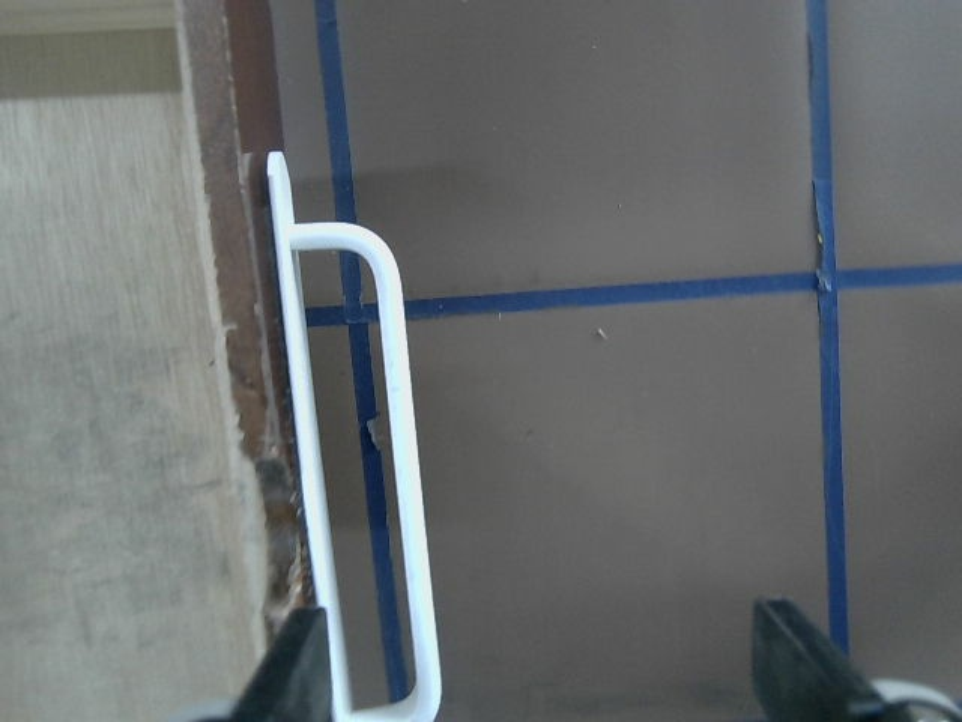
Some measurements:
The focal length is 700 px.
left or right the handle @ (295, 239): left
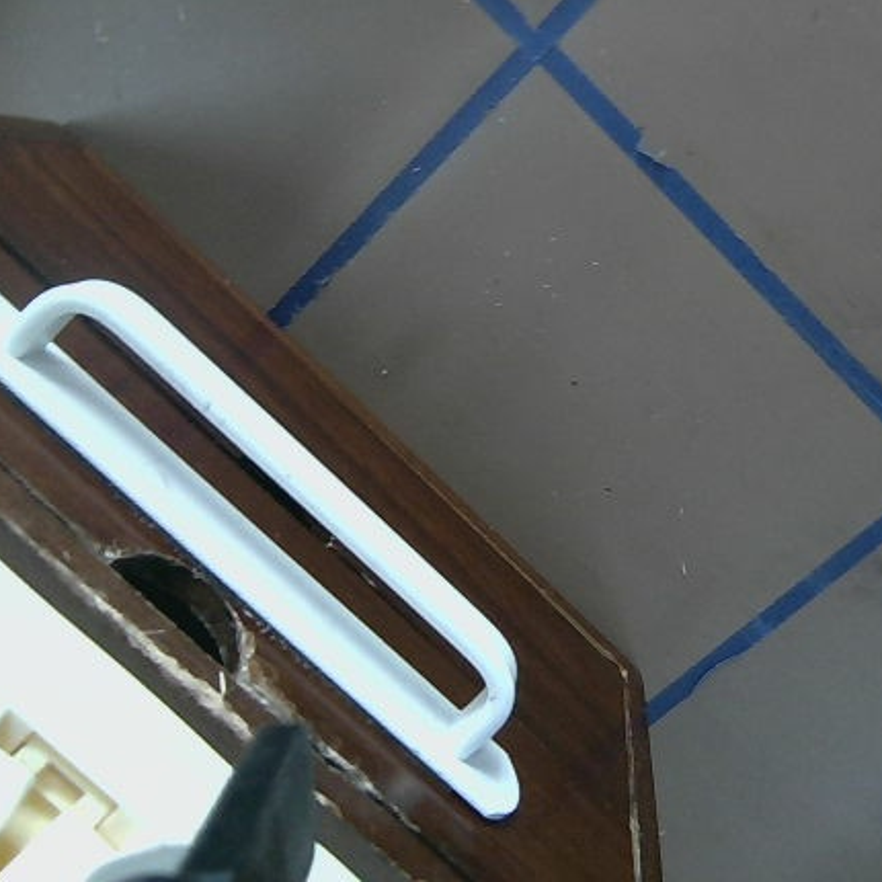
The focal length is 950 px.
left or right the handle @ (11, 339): left
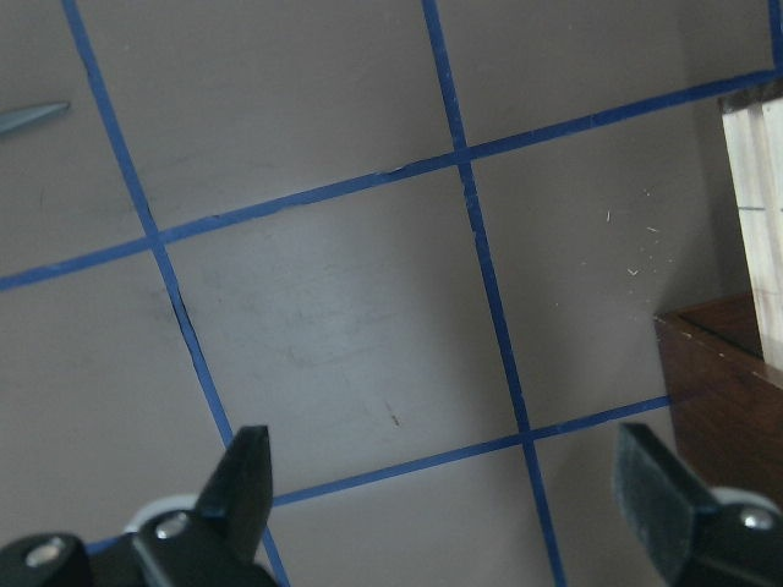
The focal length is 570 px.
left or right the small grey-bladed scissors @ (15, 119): left
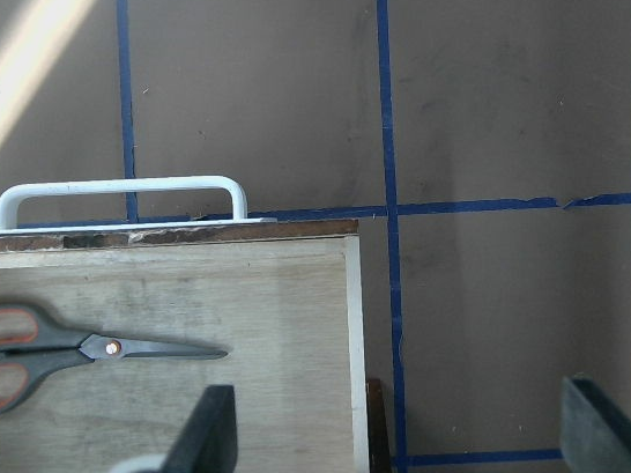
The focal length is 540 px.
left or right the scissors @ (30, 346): left
